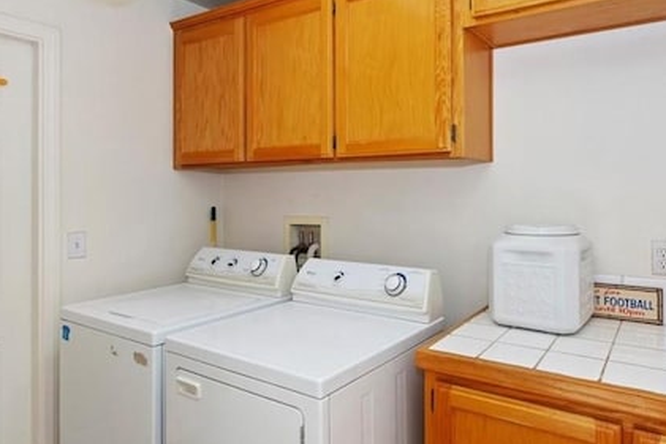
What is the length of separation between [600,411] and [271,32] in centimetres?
187

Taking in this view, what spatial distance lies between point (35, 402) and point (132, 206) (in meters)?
0.89

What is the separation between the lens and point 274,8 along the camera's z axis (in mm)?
2056

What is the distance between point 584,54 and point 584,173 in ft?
1.46

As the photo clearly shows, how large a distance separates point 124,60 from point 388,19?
4.47 ft

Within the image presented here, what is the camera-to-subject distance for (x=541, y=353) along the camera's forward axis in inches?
50.9

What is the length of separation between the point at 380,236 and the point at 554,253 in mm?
923

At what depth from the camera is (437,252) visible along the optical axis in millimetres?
2034

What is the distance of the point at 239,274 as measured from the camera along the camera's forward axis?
231 centimetres

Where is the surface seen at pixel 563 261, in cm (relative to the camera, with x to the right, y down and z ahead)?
(73, 12, 140)

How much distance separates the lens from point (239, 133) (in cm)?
223

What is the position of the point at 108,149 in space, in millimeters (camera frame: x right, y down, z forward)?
(-1027, -350, 2331)

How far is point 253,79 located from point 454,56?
982 mm

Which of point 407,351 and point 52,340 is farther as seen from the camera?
point 52,340

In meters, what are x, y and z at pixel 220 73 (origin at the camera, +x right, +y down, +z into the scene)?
(-0.53, -0.72, 2.30)

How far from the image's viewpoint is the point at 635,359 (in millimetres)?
1206

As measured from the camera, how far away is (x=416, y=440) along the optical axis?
65.7 inches

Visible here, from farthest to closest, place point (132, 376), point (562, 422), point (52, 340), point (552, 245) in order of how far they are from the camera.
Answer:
point (52, 340) > point (132, 376) > point (552, 245) > point (562, 422)

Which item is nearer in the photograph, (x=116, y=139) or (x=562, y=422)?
(x=562, y=422)

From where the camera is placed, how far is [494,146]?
184 cm

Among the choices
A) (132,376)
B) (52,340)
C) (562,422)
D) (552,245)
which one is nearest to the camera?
(562,422)

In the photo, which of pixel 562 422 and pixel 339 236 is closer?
pixel 562 422

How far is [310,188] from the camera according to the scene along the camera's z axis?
97.1 inches
